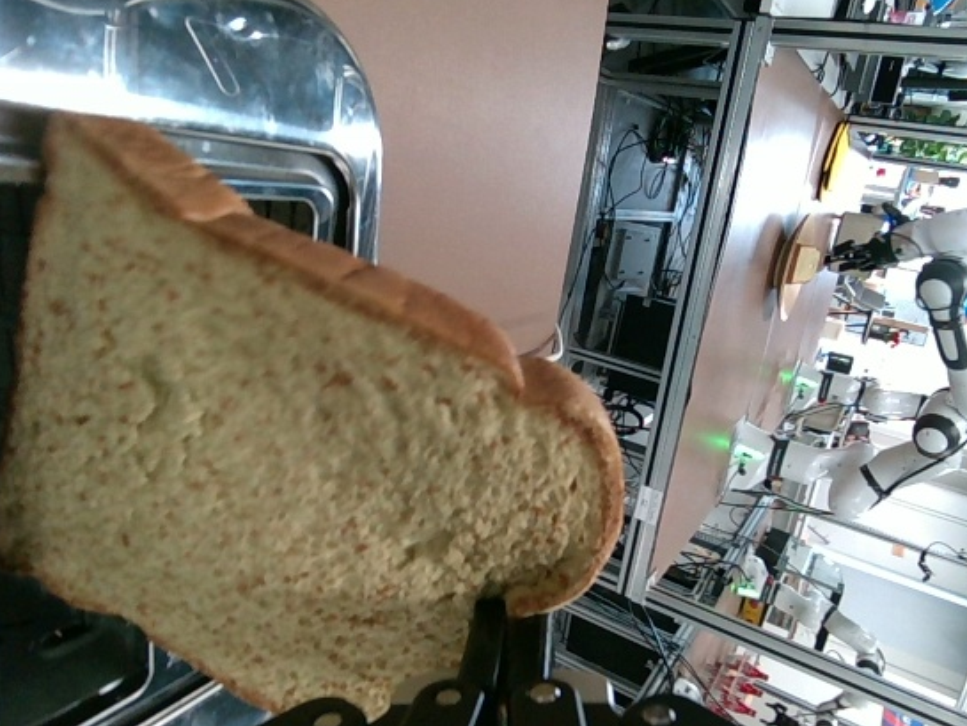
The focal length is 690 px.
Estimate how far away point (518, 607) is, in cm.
14.6
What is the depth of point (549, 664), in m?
0.132
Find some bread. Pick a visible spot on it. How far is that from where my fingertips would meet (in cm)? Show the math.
Where the fingertips would meet: pixel (512, 638), depth ≈ 16.4 cm
Bread: pixel (279, 457), depth ≈ 14.0 cm
Ahead = object depth − fingertip depth = 14.0 − 16.4 = -2.4 cm
Right of the fingertips ≈ -4.6 cm
Down from the fingertips ≈ -4.6 cm
Total distance = √(ahead² + right² + down²) = √((-2.4)² + (-4.6)² + (-4.6)²) = 6.9 cm
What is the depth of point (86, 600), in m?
0.164
